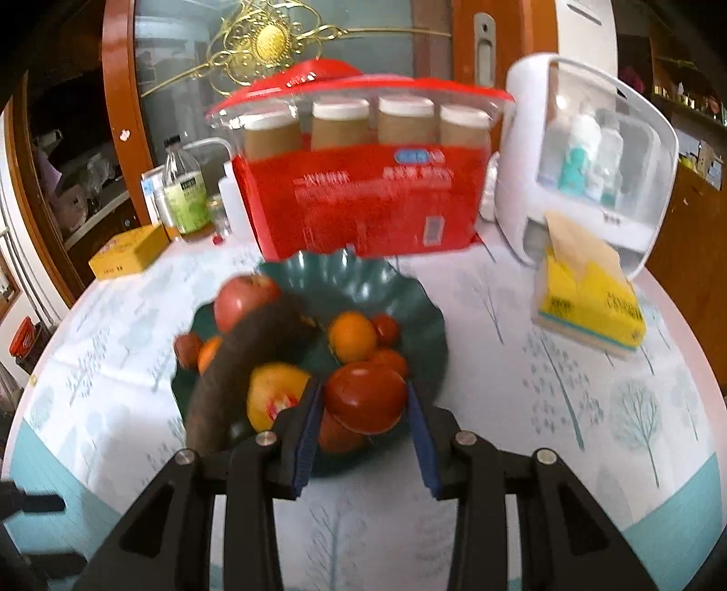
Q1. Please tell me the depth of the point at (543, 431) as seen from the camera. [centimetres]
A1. It's about 17.3cm away.

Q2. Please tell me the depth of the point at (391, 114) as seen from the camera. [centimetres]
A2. It's about 21.7cm away.

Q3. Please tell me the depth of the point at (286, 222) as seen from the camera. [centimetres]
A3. It's about 28.4cm away.

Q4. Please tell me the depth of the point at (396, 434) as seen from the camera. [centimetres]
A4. It's about 16.9cm away.

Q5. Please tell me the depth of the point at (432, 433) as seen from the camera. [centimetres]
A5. It's about 8.1cm away.

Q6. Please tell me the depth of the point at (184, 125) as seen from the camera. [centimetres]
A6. It's about 36.6cm away.

